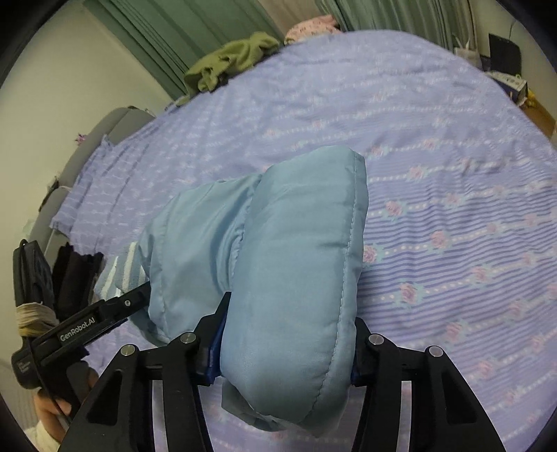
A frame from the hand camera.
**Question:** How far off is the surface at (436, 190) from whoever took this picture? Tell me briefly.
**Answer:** In this image, the depth of the surface at (436, 190) is roughly 210 millimetres.

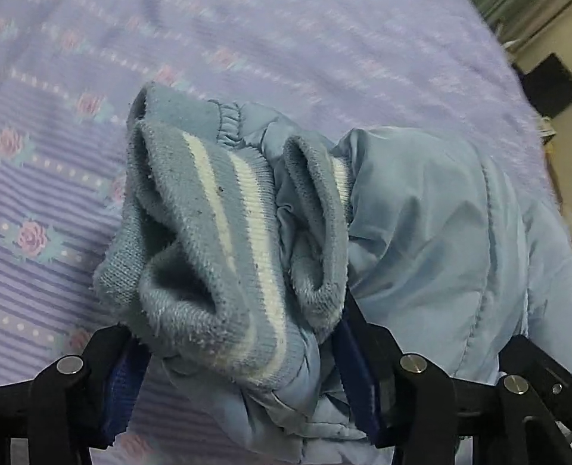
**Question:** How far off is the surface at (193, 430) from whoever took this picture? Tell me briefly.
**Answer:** In this image, the depth of the surface at (193, 430) is roughly 185 millimetres.

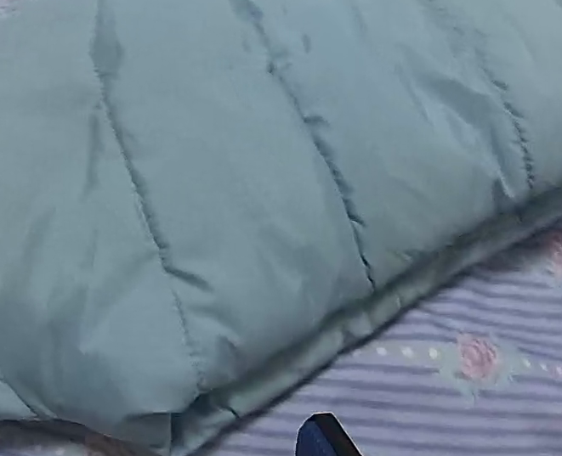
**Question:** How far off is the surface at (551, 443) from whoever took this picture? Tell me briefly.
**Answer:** In this image, the depth of the surface at (551, 443) is roughly 173 millimetres.

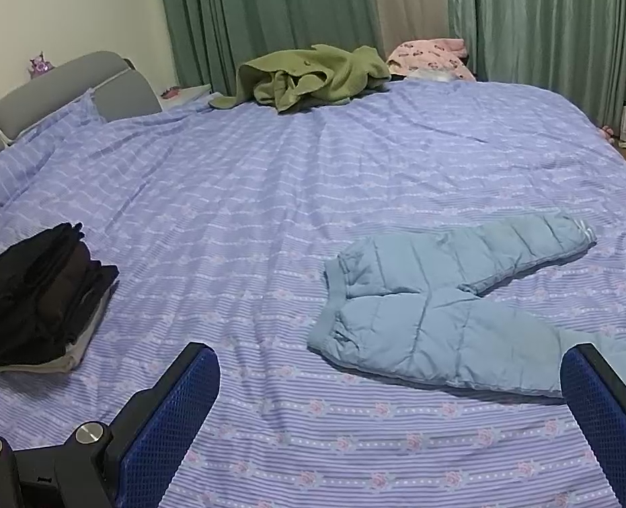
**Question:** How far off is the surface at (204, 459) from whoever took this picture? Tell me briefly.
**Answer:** In this image, the depth of the surface at (204, 459) is roughly 503 millimetres.

